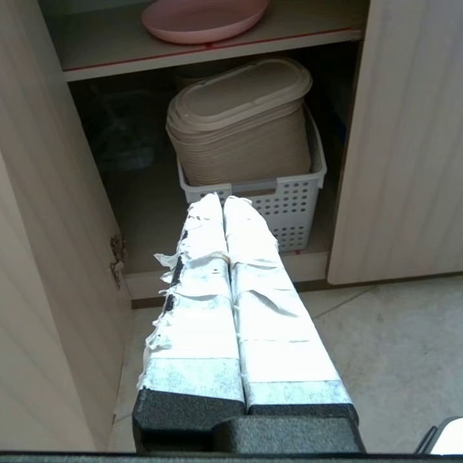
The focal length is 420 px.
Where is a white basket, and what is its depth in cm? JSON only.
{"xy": [285, 206], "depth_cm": 77.4}
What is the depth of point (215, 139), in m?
0.681
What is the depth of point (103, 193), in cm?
75.7
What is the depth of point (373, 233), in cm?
72.6
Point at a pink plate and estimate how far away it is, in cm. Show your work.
Location: (184, 21)
Endpoints: (142, 22), (256, 22)
Apparent span = 256 - 142 = 114 px
Real span ≈ 18.2 cm
Distance from the camera = focal length × real span / apparent span = 420 × 18.2 / 114 = 67.1 cm
